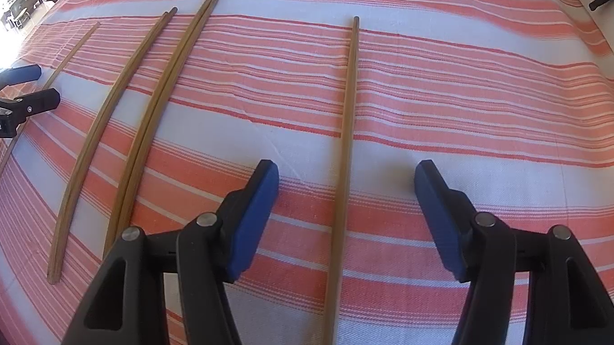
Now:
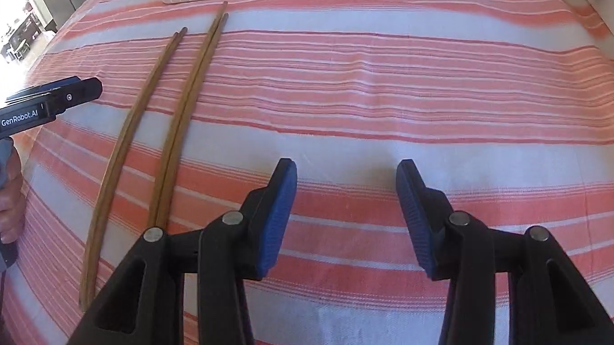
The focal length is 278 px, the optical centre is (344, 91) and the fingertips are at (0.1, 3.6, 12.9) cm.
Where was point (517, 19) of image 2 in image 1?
[514, 27]
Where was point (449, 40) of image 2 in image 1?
[440, 42]
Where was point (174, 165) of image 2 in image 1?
[147, 145]
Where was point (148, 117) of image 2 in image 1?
[128, 95]
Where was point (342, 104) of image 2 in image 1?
[319, 99]
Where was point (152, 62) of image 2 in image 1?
[138, 41]
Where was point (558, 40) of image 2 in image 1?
[556, 53]
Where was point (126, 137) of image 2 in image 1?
[104, 113]
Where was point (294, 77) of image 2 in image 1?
[275, 67]
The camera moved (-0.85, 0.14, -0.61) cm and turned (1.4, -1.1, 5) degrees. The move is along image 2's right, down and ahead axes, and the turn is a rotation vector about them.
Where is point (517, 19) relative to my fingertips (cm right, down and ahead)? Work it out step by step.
Match in image 1: (514, 27)
Lens distortion: too large to triangulate
Depth ~ 19.2 cm
Right of the camera ~ 14.3 cm
Down from the camera ~ -6.0 cm
From the fingertips = (right, down, depth) - fingertips = (14.3, -6.0, 19.2) - (0.1, 3.6, 12.9) = (14.2, -9.6, 6.3) cm
Is that point where the fingertips would close? no
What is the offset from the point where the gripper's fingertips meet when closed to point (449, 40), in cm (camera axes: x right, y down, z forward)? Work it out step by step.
Match in image 1: (440, 42)
Lens distortion: small
Without the rotation = (440, 42) rotated by (-1.4, 1.1, -5) degrees = (441, 40)
Parallax in x = 441 - 449 = -8 px, too small to triangulate
Depth ~ 18.2 cm
Right of the camera ~ 7.3 cm
Down from the camera ~ -3.6 cm
From the fingertips = (right, down, depth) - fingertips = (7.3, -3.6, 18.2) - (0.1, 3.6, 12.9) = (7.2, -7.2, 5.3) cm
Is that point where the fingertips would close? no
